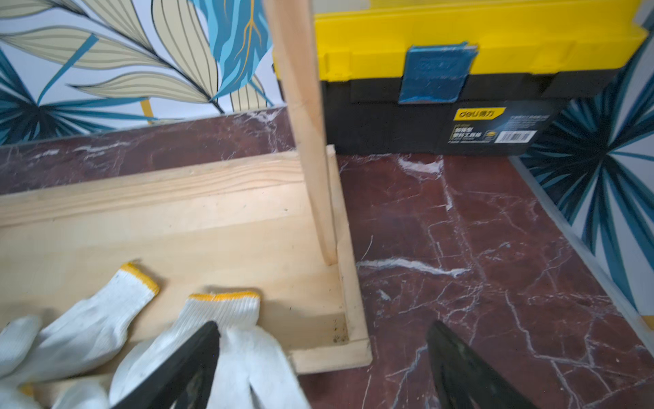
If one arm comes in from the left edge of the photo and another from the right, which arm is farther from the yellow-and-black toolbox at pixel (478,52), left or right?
left
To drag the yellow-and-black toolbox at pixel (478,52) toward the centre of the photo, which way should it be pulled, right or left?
left
